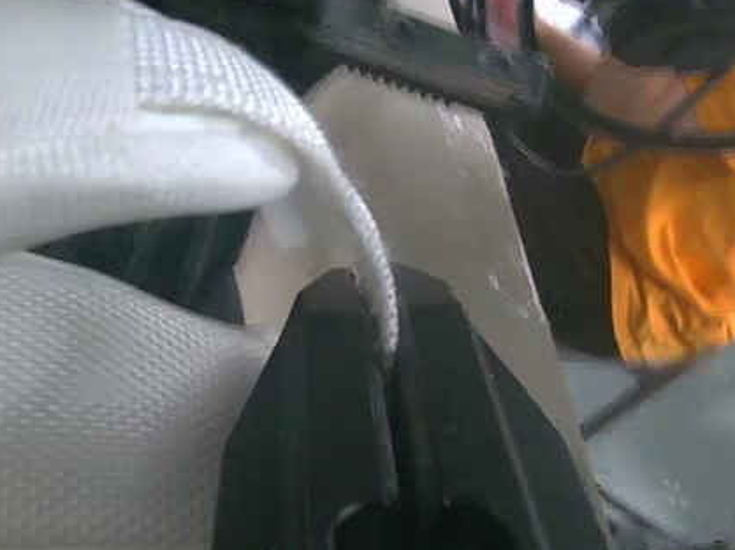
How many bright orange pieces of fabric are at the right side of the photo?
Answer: One
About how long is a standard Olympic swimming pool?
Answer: 50 metres
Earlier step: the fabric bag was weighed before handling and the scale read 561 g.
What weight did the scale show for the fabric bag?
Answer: 561 g
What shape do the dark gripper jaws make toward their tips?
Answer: Tapered, with angled edges
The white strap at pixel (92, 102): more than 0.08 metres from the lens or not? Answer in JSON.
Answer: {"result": false}
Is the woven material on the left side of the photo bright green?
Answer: No, it's white
